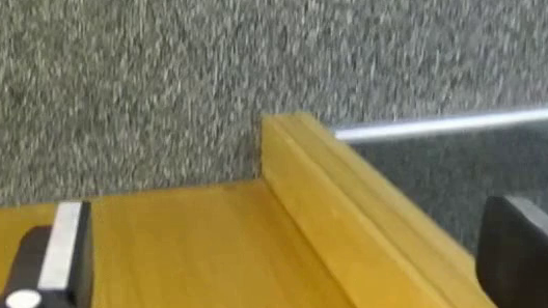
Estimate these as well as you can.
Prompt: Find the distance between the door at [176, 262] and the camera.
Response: About 98.6 centimeters.

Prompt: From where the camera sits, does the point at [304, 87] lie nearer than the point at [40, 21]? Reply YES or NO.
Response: NO.

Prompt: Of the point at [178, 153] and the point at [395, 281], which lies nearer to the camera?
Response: The point at [395, 281].

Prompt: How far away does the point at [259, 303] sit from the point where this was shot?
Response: About 90.1 centimeters.

